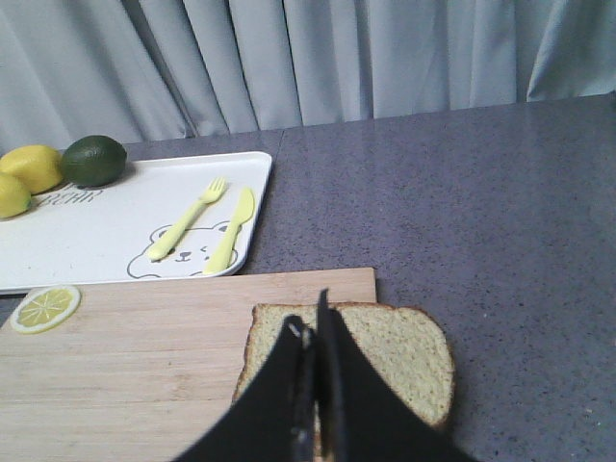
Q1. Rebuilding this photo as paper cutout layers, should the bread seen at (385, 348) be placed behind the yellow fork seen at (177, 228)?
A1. no

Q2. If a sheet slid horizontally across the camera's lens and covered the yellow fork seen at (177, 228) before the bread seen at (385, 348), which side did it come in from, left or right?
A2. left

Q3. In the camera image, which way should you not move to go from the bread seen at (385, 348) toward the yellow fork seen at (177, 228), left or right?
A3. right

